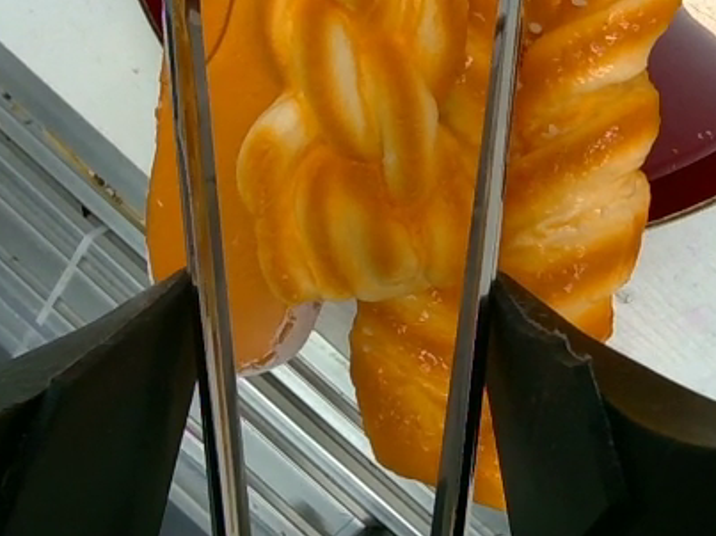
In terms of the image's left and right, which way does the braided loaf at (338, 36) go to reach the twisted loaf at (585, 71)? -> right
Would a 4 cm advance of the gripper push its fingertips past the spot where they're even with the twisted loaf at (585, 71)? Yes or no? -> no
